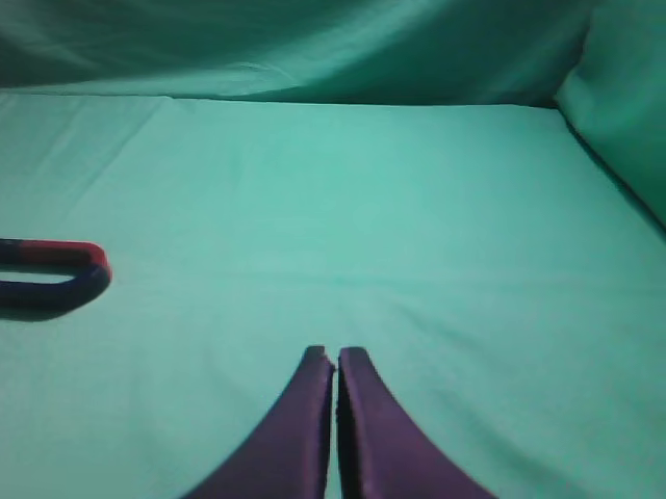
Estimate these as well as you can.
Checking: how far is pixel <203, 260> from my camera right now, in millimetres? Looks like 432 mm.
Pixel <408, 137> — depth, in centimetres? Depth: 61.8 cm.
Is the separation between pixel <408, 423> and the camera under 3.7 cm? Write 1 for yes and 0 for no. 0
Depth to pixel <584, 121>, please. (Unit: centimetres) Looks like 64.2 cm.
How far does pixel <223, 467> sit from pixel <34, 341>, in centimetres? roughly 34.7 cm
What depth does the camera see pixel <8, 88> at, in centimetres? It's roughly 67.7 cm from the lens.
